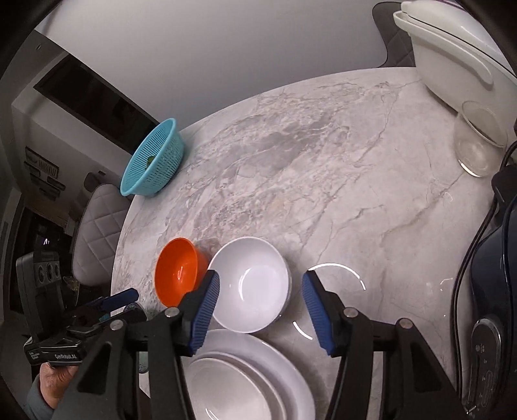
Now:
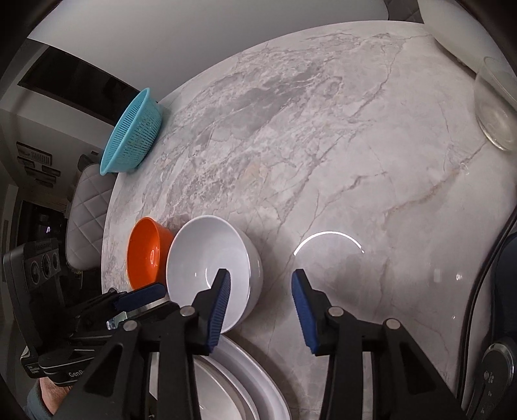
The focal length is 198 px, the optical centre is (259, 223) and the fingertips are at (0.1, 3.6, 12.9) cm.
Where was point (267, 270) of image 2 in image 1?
[292, 282]
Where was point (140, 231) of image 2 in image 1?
[170, 250]
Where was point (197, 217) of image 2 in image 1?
[238, 239]
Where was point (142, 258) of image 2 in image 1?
[170, 276]
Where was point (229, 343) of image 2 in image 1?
[259, 342]
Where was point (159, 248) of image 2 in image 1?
[196, 266]
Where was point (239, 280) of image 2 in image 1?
[270, 290]
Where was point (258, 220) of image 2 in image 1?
[284, 243]
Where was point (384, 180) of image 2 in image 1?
[381, 211]
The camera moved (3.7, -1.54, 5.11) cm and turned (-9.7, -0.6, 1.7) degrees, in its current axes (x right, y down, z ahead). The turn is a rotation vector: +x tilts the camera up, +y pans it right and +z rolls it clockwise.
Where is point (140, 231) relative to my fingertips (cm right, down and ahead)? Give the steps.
Same point in image 1: (170, 250)
Lens distortion: too large to triangulate
Depth by eye ≈ 26.7 cm
Right of the camera ≈ -18.6 cm
Down from the camera ≈ 1.2 cm
From the fingertips = (right, down, depth) - fingertips = (-18.6, 1.2, 26.7) - (0.1, 3.6, 12.9) = (-18.7, -2.4, 13.8) cm
Is that point where the fingertips would close? no
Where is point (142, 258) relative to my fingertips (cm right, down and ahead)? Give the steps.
Same point in image 1: (170, 276)
Lens distortion: too large to triangulate
Depth by eye ≈ 27.7 cm
Right of the camera ≈ -18.9 cm
Down from the camera ≈ 5.7 cm
From the fingertips = (right, down, depth) - fingertips = (-18.9, 5.7, 27.7) - (0.1, 3.6, 12.9) = (-19.0, 2.1, 14.8) cm
Is that point where the fingertips would close? no
